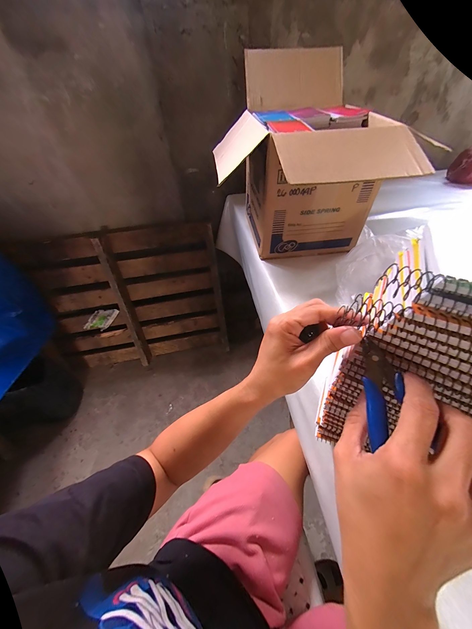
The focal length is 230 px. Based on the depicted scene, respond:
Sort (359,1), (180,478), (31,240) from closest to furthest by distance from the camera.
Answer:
(180,478)
(359,1)
(31,240)

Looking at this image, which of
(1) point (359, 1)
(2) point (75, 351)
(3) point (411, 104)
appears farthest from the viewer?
(2) point (75, 351)

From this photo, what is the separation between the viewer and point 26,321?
0.96 m

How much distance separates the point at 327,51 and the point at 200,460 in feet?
3.16

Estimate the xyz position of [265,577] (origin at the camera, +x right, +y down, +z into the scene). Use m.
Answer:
(0.045, 0.399, 0.342)

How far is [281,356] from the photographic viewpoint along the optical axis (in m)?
0.21

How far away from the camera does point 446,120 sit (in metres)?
0.97

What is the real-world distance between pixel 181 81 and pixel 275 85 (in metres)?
0.38

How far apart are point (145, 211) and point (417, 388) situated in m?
1.21

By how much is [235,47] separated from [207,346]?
4.088 feet

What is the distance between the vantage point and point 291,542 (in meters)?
0.39

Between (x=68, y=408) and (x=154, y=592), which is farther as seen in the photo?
(x=68, y=408)

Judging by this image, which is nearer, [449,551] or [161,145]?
[449,551]

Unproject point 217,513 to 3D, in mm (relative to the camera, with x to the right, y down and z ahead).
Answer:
(-33, 353, 400)

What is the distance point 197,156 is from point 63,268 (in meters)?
0.77

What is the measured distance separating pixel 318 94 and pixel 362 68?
0.38m

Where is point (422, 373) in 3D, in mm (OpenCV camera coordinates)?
(154, 49, 186)

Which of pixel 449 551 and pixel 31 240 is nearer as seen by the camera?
pixel 449 551

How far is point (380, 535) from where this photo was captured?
13.6cm

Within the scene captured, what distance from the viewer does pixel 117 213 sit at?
104.8cm

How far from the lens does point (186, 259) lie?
3.766ft

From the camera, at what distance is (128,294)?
3.752 feet

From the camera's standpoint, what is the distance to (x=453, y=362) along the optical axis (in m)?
0.17
